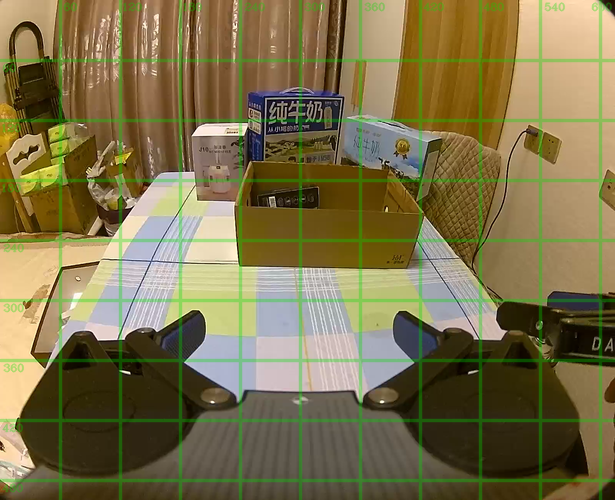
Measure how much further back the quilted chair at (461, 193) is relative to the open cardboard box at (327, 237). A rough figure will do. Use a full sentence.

Subtracting the depth of the open cardboard box at (327, 237) from that of the quilted chair at (461, 193) gives 45 cm.

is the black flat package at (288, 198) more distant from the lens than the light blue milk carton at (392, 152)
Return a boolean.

False

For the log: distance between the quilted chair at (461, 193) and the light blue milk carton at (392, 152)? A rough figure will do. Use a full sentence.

From the quilted chair at (461, 193) to the light blue milk carton at (392, 152) it is 41 cm.

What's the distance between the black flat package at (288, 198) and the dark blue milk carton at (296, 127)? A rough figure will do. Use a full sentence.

The vector from the black flat package at (288, 198) to the dark blue milk carton at (296, 127) has a length of 19 cm.

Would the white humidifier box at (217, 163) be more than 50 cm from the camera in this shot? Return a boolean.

True

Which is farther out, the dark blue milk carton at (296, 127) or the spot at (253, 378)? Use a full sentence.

Checking the dark blue milk carton at (296, 127) against the spot at (253, 378), the farther from the camera turns out to be the dark blue milk carton at (296, 127).

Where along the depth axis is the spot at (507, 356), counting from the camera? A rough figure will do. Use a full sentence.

The spot at (507, 356) appears at a camera distance of 7 cm.

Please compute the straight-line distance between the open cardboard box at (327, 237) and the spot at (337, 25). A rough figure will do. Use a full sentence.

The open cardboard box at (327, 237) and the spot at (337, 25) sit about 142 cm from each other.

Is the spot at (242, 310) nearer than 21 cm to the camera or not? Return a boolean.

False

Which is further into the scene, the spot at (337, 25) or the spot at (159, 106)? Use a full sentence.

Of the spot at (337, 25) and the spot at (159, 106), the more remote from the camera is the spot at (159, 106).

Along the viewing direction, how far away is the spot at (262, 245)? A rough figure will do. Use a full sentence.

Measured from the camera, the spot at (262, 245) is 50 cm away.

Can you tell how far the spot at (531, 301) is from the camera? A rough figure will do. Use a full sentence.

The camera is separated from the spot at (531, 301) by 78 cm.

